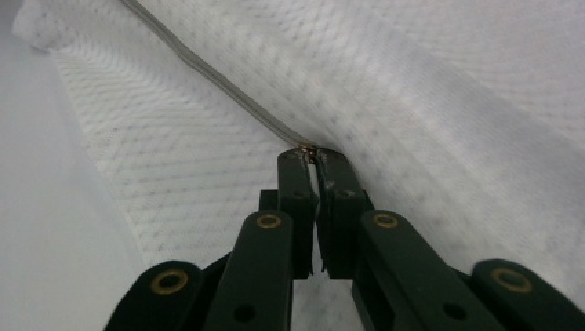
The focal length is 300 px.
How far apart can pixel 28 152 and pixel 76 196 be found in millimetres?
52

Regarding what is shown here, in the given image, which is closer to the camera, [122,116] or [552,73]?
[552,73]

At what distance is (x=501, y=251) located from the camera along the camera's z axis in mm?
86

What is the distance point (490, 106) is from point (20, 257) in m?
0.226

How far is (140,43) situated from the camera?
15.9cm

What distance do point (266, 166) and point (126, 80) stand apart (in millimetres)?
107

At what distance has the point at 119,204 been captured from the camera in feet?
0.463

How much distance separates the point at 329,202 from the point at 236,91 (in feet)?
0.244

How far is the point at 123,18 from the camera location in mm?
160

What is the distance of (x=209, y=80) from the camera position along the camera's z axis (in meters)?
0.142

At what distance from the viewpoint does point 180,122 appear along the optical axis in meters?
0.153

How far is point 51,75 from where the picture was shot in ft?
0.613

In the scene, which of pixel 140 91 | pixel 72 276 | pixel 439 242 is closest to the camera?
pixel 439 242

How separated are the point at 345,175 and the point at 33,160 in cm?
18.0

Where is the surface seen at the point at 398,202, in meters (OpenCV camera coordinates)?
(0.034, 0.011, 0.095)

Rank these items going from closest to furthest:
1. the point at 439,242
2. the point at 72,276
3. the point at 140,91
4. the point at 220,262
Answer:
the point at 220,262 → the point at 439,242 → the point at 72,276 → the point at 140,91

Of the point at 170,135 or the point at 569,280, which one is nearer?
the point at 569,280

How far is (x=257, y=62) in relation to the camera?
0.370 feet

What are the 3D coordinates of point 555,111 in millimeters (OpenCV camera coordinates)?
(93, -20, 105)

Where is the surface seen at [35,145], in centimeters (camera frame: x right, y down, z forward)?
(-14.8, -1.2, 17.1)

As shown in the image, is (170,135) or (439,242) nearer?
(439,242)

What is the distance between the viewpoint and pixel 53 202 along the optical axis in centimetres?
15.5

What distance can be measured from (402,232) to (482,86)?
84mm
